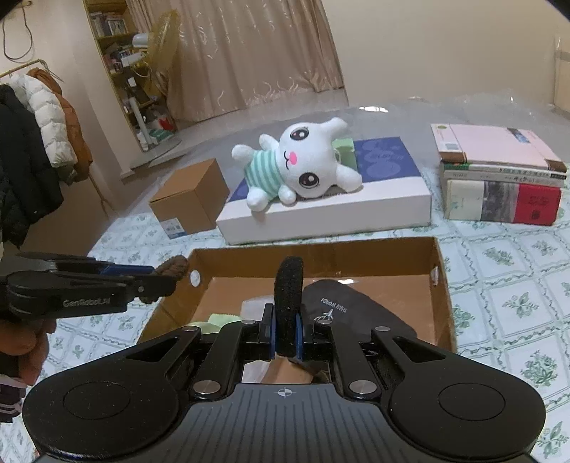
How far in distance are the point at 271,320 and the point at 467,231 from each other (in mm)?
365

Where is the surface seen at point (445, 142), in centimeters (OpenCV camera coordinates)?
(26.4, -16.9, 35.4)

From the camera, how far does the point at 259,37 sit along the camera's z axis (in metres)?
1.437

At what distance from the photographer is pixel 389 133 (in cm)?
68.0

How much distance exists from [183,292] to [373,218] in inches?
11.76

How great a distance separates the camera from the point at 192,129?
72.38 inches

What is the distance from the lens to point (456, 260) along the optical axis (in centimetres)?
30.4

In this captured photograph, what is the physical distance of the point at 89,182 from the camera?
50.09 inches

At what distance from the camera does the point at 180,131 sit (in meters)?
1.908

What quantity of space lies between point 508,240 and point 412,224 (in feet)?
0.539

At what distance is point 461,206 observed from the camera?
0.350 metres

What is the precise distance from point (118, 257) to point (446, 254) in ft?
2.249

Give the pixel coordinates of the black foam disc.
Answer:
[287,306]

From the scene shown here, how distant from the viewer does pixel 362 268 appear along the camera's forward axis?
0.329m

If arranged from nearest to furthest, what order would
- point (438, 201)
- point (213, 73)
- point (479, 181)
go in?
point (479, 181) < point (438, 201) < point (213, 73)

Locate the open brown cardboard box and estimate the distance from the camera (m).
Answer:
(320, 260), 0.338 m

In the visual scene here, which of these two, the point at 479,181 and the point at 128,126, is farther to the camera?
the point at 128,126

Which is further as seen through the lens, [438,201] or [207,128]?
[207,128]

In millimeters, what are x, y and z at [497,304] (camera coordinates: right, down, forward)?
(253, 69, 237)
